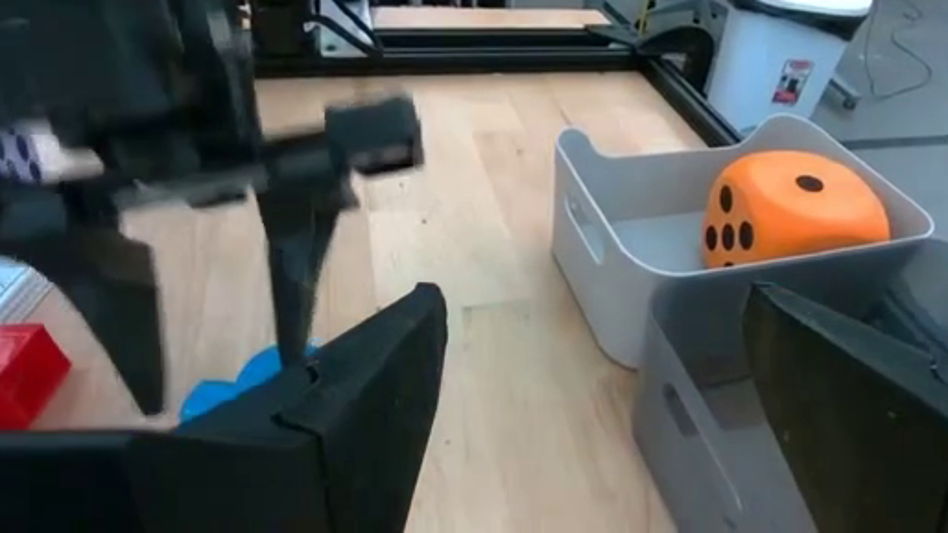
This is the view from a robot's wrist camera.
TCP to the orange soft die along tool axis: 8.3 inches
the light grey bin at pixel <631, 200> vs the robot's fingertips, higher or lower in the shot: Higher
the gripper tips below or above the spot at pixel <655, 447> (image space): Above
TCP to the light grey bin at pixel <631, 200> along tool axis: 11.7 inches
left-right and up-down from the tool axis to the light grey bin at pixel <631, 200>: Right by 2.2 inches, down by 3.5 inches
